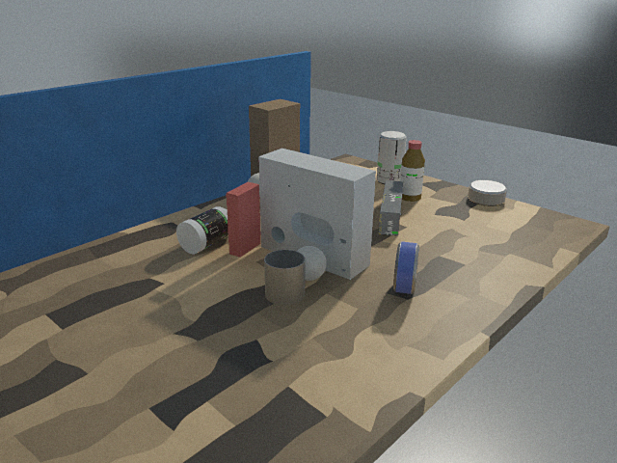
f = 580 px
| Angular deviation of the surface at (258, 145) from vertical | 0 degrees |
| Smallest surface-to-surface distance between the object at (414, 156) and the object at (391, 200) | 13 mm |
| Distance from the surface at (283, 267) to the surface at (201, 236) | 185 mm |
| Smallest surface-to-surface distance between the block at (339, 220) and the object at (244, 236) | 8 mm |
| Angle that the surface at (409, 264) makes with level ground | 55 degrees |
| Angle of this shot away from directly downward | 65 degrees |
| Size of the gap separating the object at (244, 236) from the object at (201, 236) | 27 mm |
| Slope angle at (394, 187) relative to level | 0 degrees |
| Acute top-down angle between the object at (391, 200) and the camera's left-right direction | 80 degrees |
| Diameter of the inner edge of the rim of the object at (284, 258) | 64 mm |
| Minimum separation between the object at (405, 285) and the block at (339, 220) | 60 mm |
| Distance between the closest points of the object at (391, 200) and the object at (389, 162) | 101 mm |
